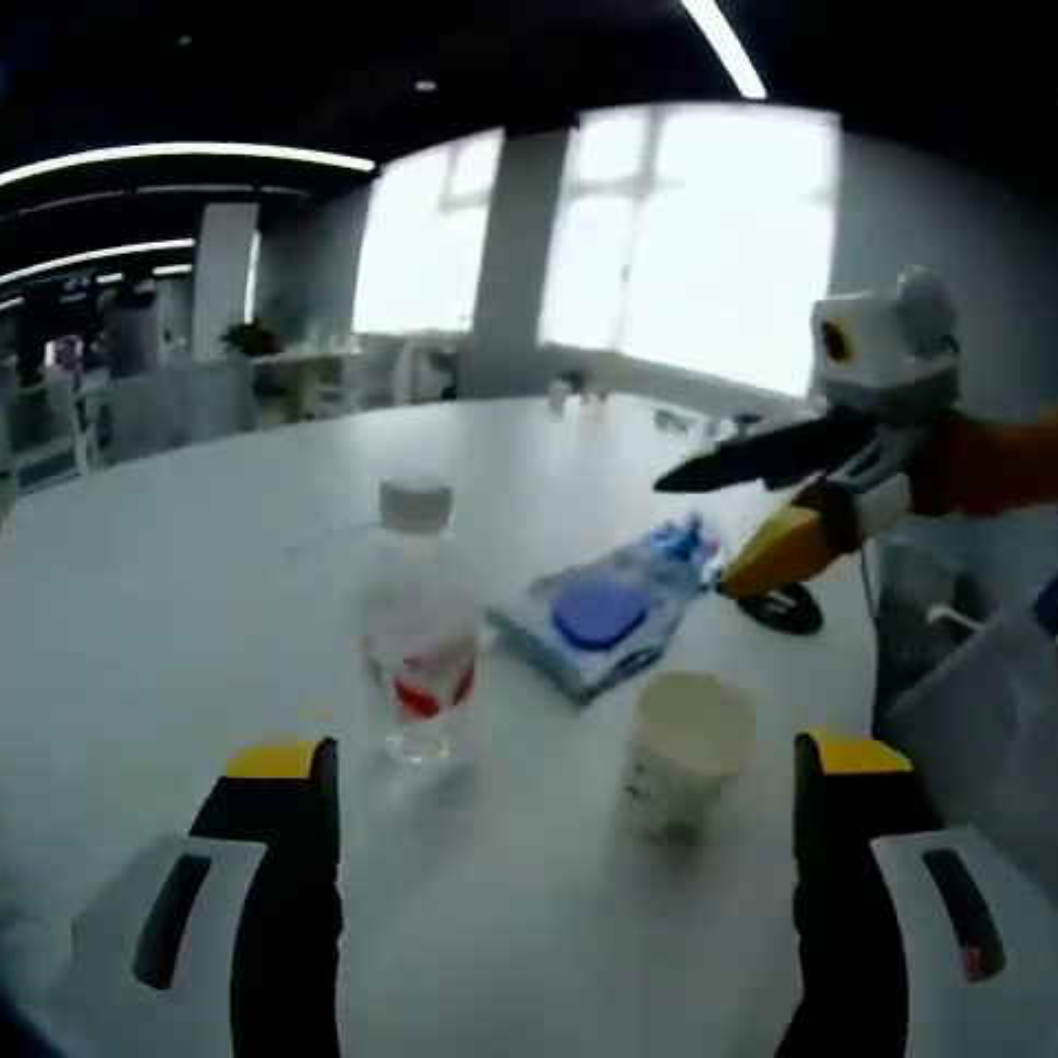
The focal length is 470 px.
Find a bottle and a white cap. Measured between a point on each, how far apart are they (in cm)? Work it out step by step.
Bottle: at (417, 607), depth ≈ 19.4 cm
White cap: at (417, 501), depth ≈ 18.3 cm
Gap across the image ≈ 4.4 cm
Depth gap = 19.4 - 18.3 = 1.1 cm
Straight-line distance = √(gap across the image² + depth gap²) = √(4.4² + 1.1²) = 4.5 cm
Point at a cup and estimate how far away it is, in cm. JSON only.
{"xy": [693, 726], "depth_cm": 21.2}
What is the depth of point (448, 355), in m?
2.909
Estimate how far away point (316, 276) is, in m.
4.086
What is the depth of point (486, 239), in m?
2.879
